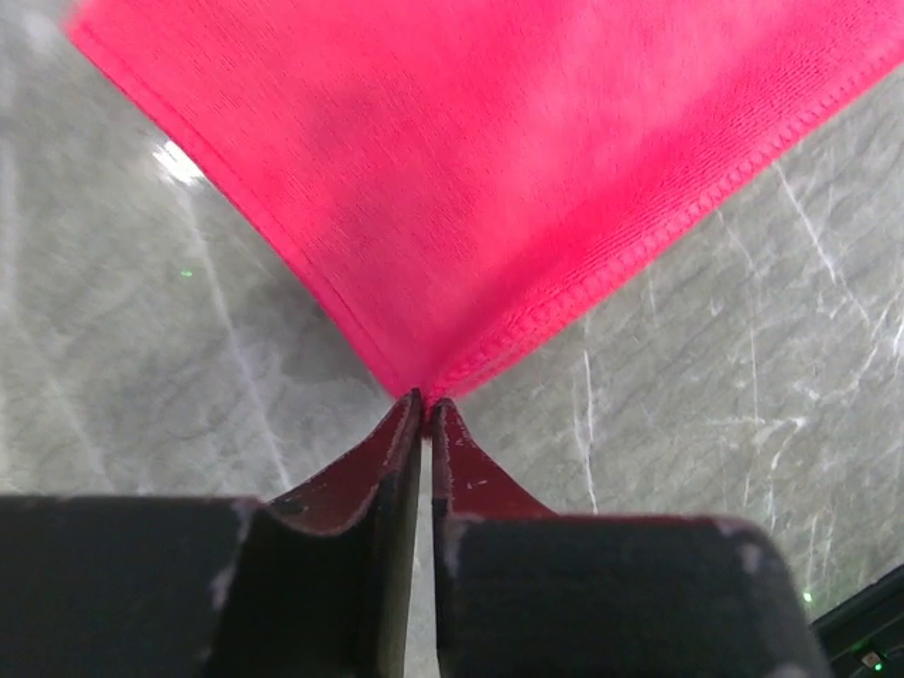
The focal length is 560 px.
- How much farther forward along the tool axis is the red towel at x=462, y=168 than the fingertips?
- Close to 2.1 in.
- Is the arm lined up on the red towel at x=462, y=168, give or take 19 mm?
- No
